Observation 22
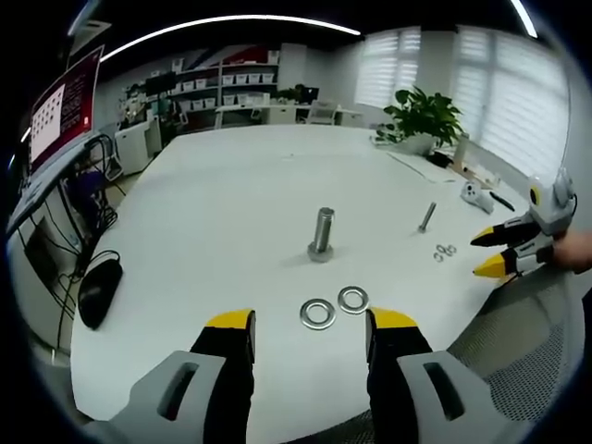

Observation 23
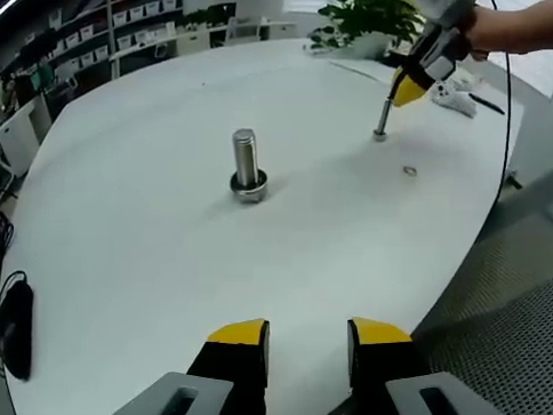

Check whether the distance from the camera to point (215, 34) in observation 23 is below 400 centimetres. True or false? True.
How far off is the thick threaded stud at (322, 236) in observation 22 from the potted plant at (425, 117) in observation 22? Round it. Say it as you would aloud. Ninety-two centimetres.
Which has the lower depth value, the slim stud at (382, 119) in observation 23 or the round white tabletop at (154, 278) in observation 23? The round white tabletop.
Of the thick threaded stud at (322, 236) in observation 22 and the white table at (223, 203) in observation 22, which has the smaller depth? The thick threaded stud.
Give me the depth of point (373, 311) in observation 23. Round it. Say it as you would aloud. Sixteen centimetres.
